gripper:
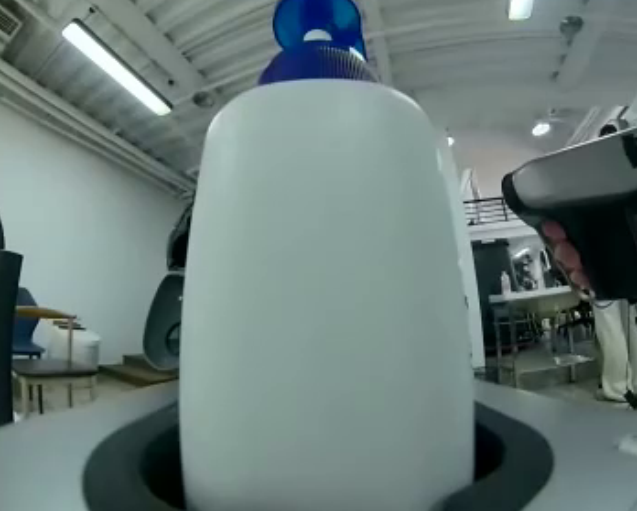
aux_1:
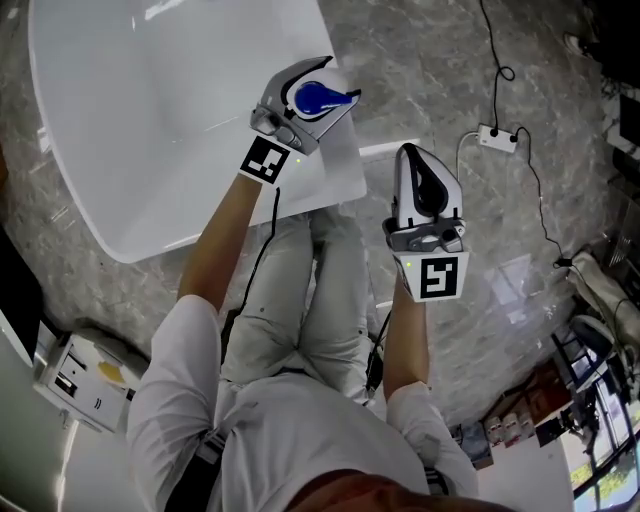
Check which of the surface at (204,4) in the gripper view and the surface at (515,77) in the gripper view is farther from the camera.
the surface at (515,77) in the gripper view

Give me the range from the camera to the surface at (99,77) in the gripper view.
7 feet

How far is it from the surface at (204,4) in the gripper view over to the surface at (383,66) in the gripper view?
5 feet

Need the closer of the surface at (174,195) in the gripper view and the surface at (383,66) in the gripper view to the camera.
the surface at (383,66) in the gripper view

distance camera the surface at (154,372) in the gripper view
8 feet

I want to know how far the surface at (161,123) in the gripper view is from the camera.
9 feet

